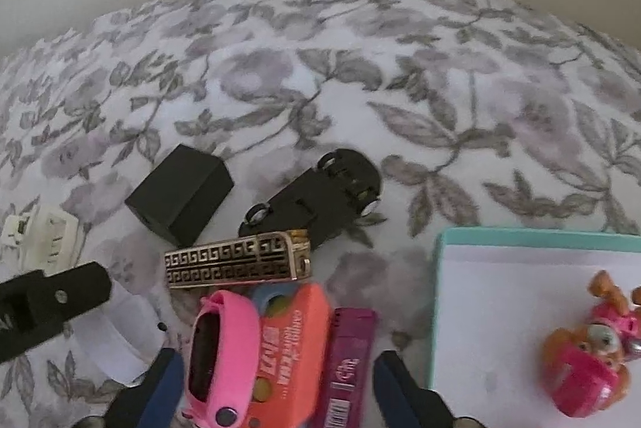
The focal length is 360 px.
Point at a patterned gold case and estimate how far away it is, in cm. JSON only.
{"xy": [237, 260], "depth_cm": 15.4}
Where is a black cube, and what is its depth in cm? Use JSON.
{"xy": [178, 195], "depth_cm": 18.5}
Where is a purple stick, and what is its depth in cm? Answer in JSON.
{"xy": [339, 391], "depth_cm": 14.4}
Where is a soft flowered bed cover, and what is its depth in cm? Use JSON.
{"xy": [328, 92], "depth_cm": 22.8}
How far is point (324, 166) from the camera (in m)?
0.169
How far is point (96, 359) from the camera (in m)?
0.146
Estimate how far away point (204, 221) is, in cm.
20.0
